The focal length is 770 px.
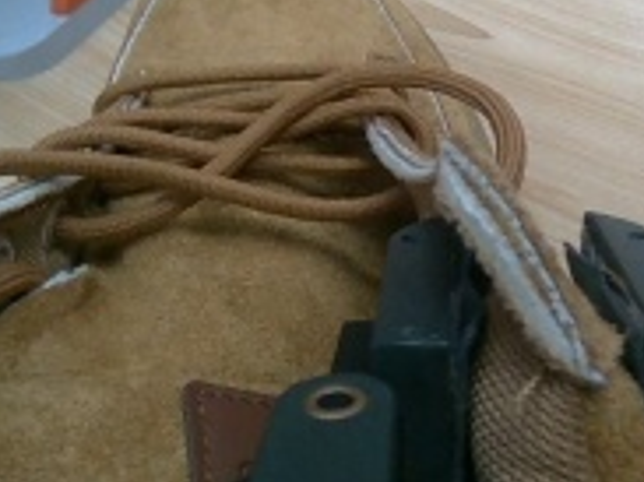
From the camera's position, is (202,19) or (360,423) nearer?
(360,423)

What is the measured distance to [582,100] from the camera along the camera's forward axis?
255 millimetres

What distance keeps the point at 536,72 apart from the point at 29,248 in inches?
7.30

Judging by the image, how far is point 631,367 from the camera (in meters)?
0.07

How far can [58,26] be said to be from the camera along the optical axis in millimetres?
291

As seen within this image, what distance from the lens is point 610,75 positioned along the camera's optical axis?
25.9 cm

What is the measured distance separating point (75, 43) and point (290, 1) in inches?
5.00

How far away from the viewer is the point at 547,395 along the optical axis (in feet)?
0.24

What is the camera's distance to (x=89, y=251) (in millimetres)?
150

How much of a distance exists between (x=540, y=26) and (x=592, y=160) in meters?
0.06

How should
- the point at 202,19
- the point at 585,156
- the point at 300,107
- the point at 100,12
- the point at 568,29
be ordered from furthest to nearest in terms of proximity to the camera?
the point at 100,12 > the point at 568,29 > the point at 585,156 > the point at 202,19 > the point at 300,107

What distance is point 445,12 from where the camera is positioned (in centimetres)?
28.3

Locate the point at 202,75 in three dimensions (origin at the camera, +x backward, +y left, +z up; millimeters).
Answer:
(-176, 25, 37)

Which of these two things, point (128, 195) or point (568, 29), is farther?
point (568, 29)

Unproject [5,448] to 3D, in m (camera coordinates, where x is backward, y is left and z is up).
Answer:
(-0.102, 0.038, -0.026)

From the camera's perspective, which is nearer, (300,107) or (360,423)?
(360,423)

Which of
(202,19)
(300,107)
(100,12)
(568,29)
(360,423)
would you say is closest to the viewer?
(360,423)

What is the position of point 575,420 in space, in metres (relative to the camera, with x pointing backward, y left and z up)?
(-0.070, -0.024, -0.017)

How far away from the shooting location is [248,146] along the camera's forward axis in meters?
0.15

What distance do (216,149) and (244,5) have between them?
6.9 cm

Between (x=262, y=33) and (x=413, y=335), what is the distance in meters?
0.14

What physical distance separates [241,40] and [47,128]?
0.12 metres

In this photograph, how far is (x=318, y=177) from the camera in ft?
0.51
